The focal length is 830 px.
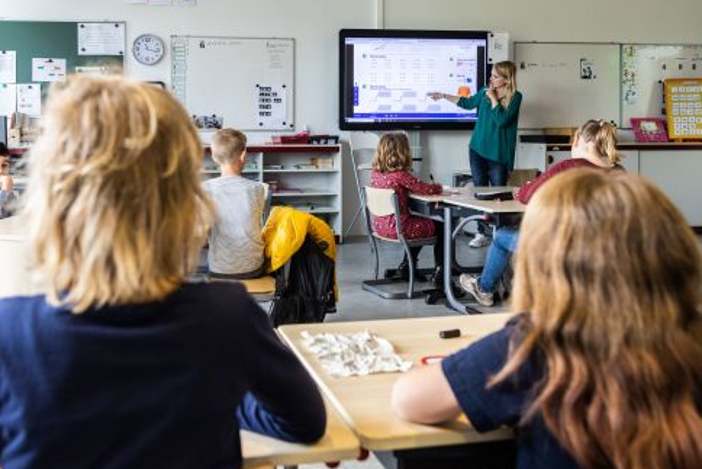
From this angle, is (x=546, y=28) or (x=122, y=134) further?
(x=546, y=28)

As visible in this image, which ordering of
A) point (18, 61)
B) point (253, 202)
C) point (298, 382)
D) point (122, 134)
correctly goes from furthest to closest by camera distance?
point (18, 61) → point (253, 202) → point (298, 382) → point (122, 134)

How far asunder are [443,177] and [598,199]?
7.18 metres

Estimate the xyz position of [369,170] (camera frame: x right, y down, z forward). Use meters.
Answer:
(0.17, -0.60, 7.78)

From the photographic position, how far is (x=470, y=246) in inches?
297

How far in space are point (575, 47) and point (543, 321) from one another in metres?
7.74

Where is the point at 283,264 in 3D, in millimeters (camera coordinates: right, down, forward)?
(-292, 131, 3581)

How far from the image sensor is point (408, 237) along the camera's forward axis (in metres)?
5.19

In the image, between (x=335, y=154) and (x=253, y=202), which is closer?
(x=253, y=202)

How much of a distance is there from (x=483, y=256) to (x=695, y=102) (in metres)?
3.07

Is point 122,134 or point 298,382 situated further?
point 298,382

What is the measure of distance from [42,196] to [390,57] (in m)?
6.97

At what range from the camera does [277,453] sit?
3.82ft

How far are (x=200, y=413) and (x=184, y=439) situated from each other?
0.12 ft

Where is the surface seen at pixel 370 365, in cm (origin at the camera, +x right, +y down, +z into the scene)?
(4, 24, 153)

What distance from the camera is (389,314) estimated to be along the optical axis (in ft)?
15.8

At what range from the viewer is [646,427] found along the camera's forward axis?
104 cm

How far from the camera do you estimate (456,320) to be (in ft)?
6.21

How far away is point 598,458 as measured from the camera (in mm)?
1068

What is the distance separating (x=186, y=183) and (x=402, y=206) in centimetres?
420

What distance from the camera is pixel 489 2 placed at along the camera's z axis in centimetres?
807

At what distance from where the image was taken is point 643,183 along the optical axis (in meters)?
1.11

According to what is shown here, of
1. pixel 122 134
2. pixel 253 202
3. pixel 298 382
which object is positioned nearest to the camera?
pixel 122 134
